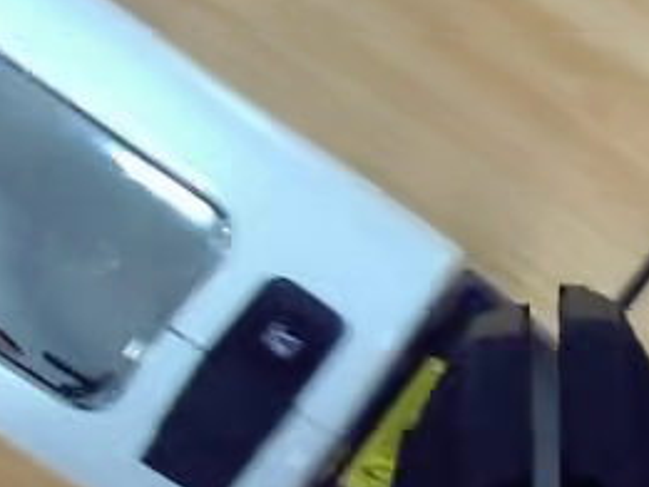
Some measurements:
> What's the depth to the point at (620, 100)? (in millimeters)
Close to 379 millimeters.
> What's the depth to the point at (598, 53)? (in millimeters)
Close to 384 millimeters.
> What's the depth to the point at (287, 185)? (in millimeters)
Close to 175 millimeters.
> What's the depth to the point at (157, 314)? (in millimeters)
Close to 165 millimeters.
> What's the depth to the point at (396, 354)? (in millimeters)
Close to 165 millimeters.
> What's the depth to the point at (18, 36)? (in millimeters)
Close to 181 millimeters.
